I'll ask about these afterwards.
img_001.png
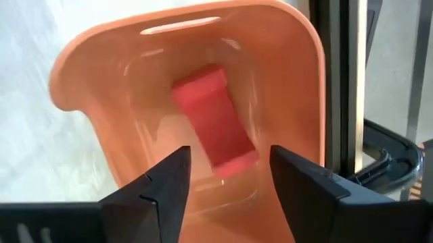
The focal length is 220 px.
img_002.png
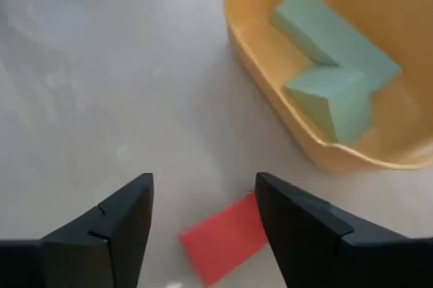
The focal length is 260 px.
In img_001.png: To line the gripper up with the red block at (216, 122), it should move 1.0 centimetres left and 0.3 centimetres up.
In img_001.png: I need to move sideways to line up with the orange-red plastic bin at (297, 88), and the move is 3.4 centimetres right.
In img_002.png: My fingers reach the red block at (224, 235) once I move 1.1 centimetres right, 4.5 centimetres down and 2.2 centimetres forward.
